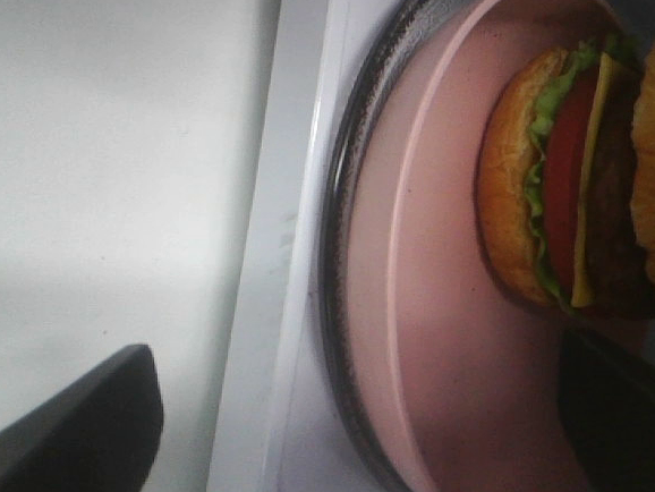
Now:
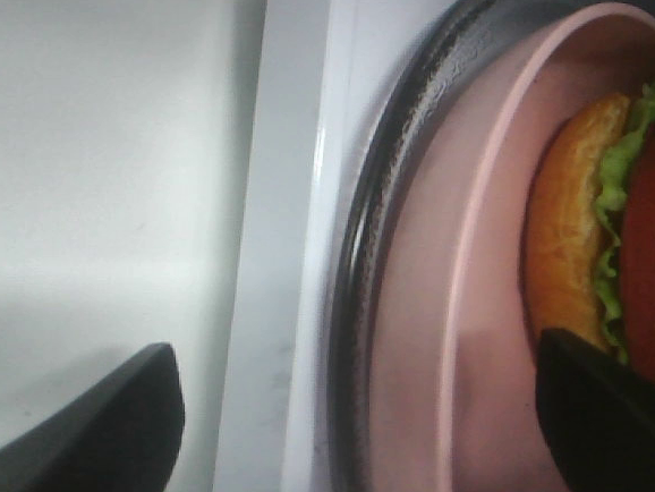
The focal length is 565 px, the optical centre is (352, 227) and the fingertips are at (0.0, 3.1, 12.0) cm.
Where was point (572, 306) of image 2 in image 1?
[508, 208]
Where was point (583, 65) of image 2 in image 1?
[536, 24]
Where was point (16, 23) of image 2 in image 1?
out of view
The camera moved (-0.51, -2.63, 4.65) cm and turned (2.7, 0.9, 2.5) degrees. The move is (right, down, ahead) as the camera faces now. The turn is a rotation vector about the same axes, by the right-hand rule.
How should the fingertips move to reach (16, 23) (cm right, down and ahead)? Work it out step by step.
In image 1: out of view, so can't triangulate
Depth by eye ≈ 11.6 cm
Right of the camera = (x - centre x) × depth / focal length = (16 - 352) × 11.6 / 565 = -6.9 cm
Down from the camera = (y - centre y) × depth / focal length = (23 - 227) × 11.6 / 565 = -4.2 cm
Offset = (right, down, depth) - fingertips = (-6.9, -4.2, 11.6) - (0.0, 3.1, 12.0) = (-6.9, -7.3, -0.4) cm
Between the fingers? no
